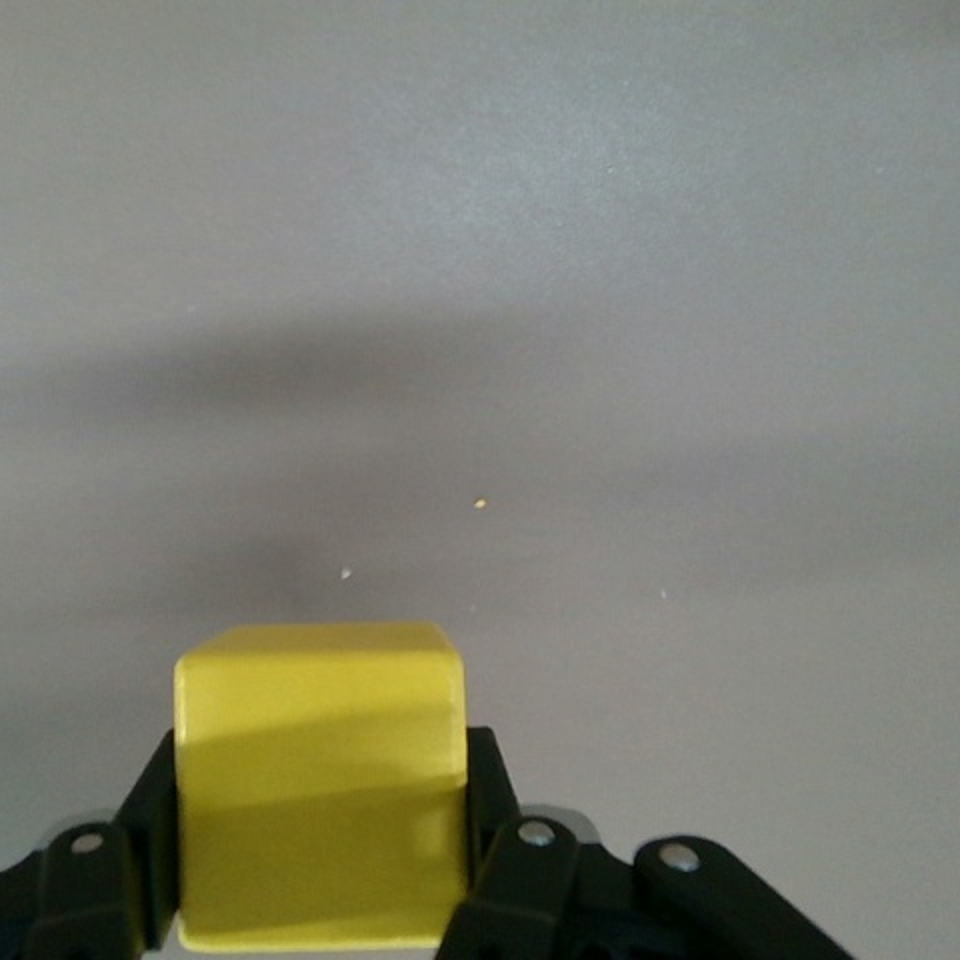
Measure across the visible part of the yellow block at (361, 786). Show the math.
True size: about 4.8 cm
Edge pixels: (179, 790), (465, 784)
Apparent size = sqrt((465 - 179)^2 + (790 - 784)^2) = 286 px
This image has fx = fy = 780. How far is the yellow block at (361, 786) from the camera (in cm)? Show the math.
Depth = focal length * true size / apparent size = 780 * 4.8 / 286 = 13.1 cm
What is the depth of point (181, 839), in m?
0.134
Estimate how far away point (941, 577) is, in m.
0.298
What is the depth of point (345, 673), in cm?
13.0
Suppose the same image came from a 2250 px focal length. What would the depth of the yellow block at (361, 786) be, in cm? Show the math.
Depth = focal length * true size / apparent size = 2250 * 4.8 / 286 = 37.8 cm
